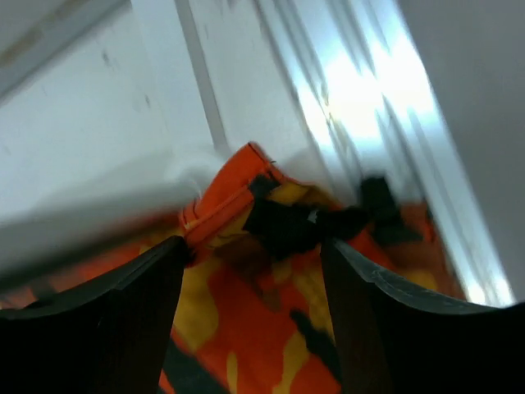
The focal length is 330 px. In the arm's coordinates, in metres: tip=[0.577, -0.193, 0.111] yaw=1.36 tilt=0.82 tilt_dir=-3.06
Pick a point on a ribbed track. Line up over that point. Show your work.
Ribbed track: pixel (353, 90)
Where the gripper would land: (253, 240)
Offset right in the picture ≈ 0.040 m
Offset up in the picture ≈ 0.079 m
Picture right, in the arm's axes = (cos(yaw), sin(yaw)) = (cos(1.36), sin(1.36)) = (0.209, 0.978)
Picture up, in the arm's axes = (-sin(yaw), cos(yaw)) = (-0.978, 0.209)
Move = offset right × picture right + offset up × picture up = 0.040 × (0.209, 0.978) + 0.079 × (-0.978, 0.209) = (-0.069, 0.056) m
Goal = tip + move = (0.577, -0.193) + (-0.069, 0.056) = (0.508, -0.137) m
Distance to move = √((-0.069)² + 0.056²) = 0.089 m
Already lined up (within 0.02 m)? 0.089 ≥ 0.02, so no
